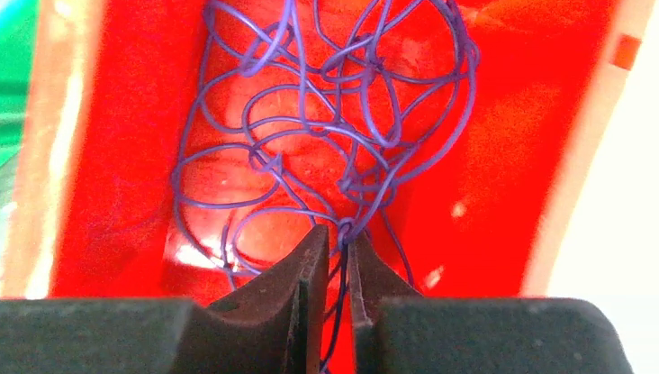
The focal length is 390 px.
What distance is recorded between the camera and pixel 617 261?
18.6cm

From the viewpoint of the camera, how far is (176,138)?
14.3 cm

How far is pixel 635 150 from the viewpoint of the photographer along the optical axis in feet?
0.57

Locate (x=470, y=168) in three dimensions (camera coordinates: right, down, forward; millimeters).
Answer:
(49, -7, 132)

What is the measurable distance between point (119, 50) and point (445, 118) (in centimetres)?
11.5

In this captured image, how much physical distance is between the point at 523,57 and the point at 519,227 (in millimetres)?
53

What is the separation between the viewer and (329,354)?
152mm

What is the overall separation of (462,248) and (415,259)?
35 mm

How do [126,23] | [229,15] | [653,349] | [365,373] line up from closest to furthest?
[365,373], [126,23], [229,15], [653,349]

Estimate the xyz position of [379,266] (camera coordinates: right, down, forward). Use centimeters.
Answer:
(1.3, 2.0, 10.0)

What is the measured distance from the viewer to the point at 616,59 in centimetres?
8.4

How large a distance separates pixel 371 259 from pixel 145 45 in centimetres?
7.8

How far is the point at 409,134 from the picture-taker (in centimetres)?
15.6

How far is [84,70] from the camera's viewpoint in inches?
2.96

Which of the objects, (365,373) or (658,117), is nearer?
(365,373)

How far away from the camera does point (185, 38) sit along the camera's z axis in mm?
124

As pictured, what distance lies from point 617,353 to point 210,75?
0.15 metres

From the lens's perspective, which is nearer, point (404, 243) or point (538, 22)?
point (538, 22)

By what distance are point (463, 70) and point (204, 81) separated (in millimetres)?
99

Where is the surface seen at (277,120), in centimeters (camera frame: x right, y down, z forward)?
(-2.0, -2.6, 15.3)

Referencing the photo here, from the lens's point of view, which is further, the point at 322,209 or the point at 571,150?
the point at 322,209

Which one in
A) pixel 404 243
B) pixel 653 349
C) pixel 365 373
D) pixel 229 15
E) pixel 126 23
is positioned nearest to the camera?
pixel 365 373

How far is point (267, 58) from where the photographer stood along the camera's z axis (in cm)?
14.7
